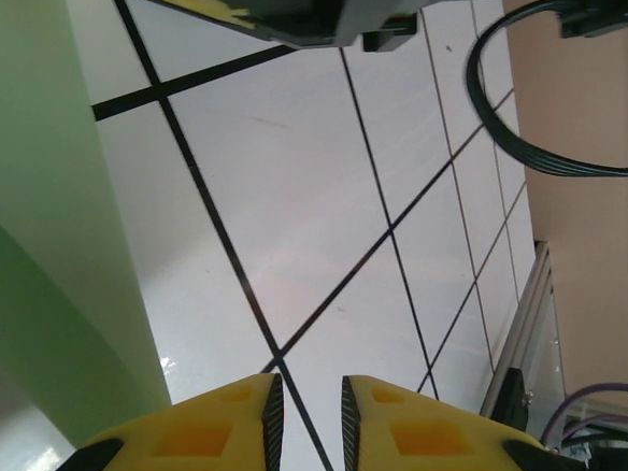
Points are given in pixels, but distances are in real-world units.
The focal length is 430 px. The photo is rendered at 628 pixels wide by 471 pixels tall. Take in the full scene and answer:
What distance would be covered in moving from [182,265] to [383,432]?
8.3 cm

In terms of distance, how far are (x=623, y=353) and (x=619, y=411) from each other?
100 millimetres

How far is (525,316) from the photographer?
0.456 meters

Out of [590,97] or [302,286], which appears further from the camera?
[590,97]

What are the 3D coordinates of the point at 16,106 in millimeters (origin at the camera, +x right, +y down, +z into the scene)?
(-67, -29, 94)

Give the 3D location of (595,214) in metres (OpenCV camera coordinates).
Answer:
(0.335, -0.025, 0.508)

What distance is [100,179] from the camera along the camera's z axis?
108mm

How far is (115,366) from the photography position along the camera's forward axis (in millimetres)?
111

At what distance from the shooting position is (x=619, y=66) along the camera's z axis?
427 millimetres

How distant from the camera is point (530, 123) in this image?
0.485 metres

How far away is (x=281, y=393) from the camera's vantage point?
0.282 feet

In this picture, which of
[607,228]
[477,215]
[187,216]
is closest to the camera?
[187,216]

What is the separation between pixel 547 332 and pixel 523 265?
15.2cm

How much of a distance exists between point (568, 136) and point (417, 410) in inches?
19.90

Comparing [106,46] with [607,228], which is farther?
[607,228]

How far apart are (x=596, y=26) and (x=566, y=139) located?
46.1 centimetres

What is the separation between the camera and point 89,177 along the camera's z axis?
0.106 metres

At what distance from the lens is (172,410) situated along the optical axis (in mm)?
72

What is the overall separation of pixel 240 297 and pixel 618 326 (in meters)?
0.605

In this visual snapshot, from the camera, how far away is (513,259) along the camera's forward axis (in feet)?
1.388

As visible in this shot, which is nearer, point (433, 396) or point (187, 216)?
point (187, 216)

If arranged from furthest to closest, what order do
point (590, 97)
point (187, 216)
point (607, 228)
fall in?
point (607, 228) → point (590, 97) → point (187, 216)

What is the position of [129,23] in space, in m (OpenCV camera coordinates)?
(-0.050, -0.058, 0.114)
